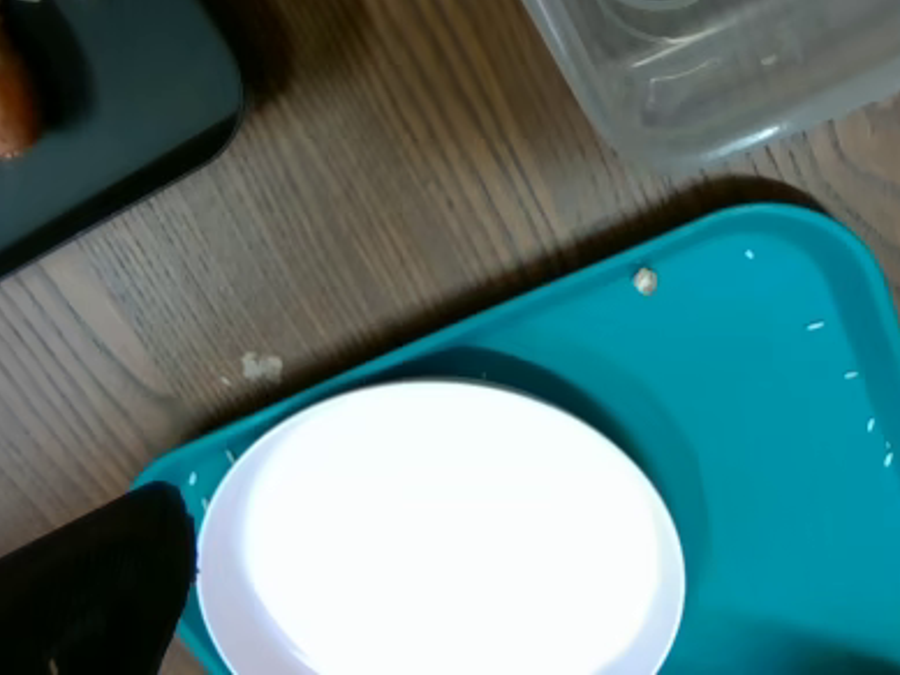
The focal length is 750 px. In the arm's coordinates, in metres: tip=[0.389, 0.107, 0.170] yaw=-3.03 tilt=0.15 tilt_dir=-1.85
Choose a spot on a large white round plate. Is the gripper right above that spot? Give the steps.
Large white round plate: at (440, 537)
Spot straight below the gripper: (523, 198)
Offset right in the image ≈ -0.032 m
Offset up in the image ≈ -0.137 m
Image right, in the arm's axes = (cos(yaw), sin(yaw)) = (cos(-3.03), sin(-3.03)) = (-0.994, -0.111)
Image up, in the arm's axes = (-sin(yaw), cos(yaw)) = (0.111, -0.994)
Move = offset right × image right + offset up × image up = -0.032 × (-0.994, -0.111) + (-0.137) × (0.111, -0.994) = (0.017, 0.140) m
Goal = tip + move = (0.389, 0.107) + (0.017, 0.140) = (0.406, 0.247) m
Distance to move = √(0.017² + 0.140²) = 0.141 m
Lined up (within 0.02 m)? 0.141 ≥ 0.02, so no
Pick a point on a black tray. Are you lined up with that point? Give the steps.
Black tray: at (126, 52)
Spot straight below the gripper: (523, 198)
Offset right in the image ≈ -0.127 m
Offset up in the image ≈ 0.048 m
Image right, in the arm's axes = (cos(yaw), sin(yaw)) = (cos(-3.03), sin(-3.03)) = (-0.994, -0.111)
Image up, in the arm's axes = (-sin(yaw), cos(yaw)) = (0.111, -0.994)
Move = offset right × image right + offset up × image up = -0.127 × (-0.994, -0.111) + 0.048 × (0.111, -0.994) = (0.132, -0.034) m
Goal = tip + move = (0.389, 0.107) + (0.132, -0.034) = (0.521, 0.073) m
Distance to move = √(0.132² + (-0.034)²) = 0.136 m
Lined up (within 0.02 m)? 0.136 ≥ 0.02, so no
